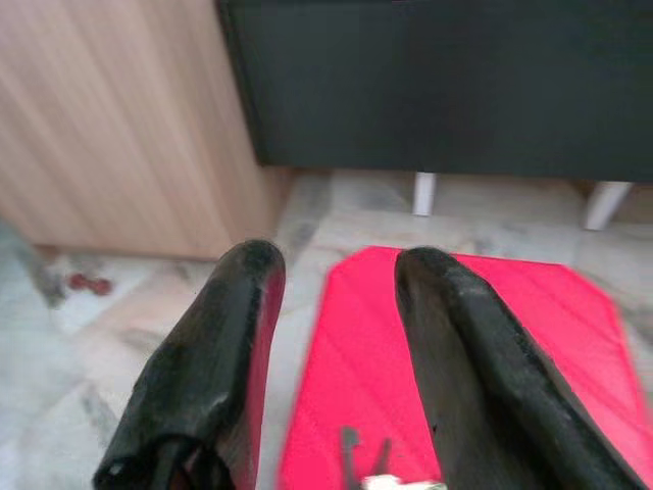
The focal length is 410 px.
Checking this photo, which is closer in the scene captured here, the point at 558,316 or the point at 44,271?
the point at 558,316

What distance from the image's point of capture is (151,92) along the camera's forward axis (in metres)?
0.600

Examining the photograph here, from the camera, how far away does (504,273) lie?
391 millimetres

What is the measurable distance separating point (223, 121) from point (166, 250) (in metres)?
0.340

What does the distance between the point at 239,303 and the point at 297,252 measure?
0.943 m

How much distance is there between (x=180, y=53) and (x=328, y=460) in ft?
1.827

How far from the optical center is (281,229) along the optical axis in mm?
1066

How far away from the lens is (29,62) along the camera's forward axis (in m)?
0.600

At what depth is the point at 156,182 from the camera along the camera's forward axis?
750 millimetres

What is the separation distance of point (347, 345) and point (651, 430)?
22.6cm

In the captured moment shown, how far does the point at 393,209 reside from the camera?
1.082 meters

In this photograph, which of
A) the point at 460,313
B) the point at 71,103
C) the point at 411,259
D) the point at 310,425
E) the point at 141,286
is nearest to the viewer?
the point at 460,313

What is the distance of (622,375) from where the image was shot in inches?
12.53

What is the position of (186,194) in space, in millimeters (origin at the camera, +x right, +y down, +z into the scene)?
(-255, -89, 762)

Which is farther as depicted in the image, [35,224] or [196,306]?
[35,224]

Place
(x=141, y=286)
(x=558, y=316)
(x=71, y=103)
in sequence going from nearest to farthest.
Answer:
(x=558, y=316), (x=71, y=103), (x=141, y=286)

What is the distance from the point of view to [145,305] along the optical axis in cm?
94.5

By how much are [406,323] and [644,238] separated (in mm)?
1109

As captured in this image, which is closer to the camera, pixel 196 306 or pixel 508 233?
pixel 196 306

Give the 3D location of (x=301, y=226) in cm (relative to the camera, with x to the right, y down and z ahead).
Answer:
(-6.0, -4.3, 106.9)

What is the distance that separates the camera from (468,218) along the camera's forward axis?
1.036 m

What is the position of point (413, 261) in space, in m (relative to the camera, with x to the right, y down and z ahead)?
(0.020, 0.004, 0.091)

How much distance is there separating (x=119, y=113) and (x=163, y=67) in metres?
0.129
